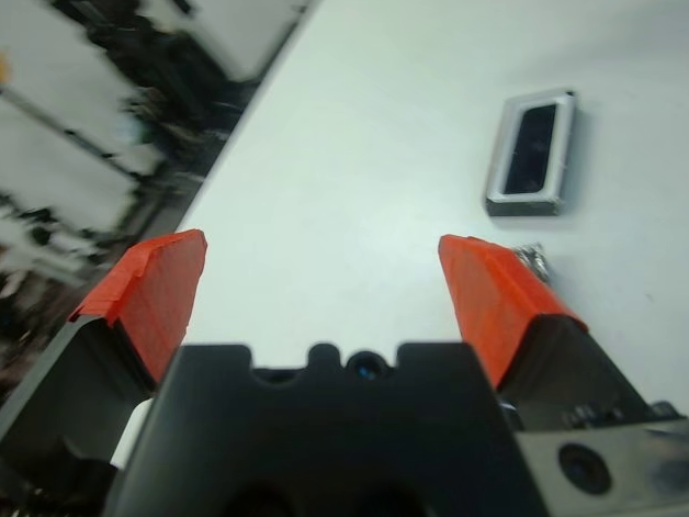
depth to the box located at column 532, row 148 (m) = 0.268
measured depth of point column 673, row 77 (m) = 0.257
point column 674, row 370 vs point column 405, row 24 nearer camera = point column 674, row 370
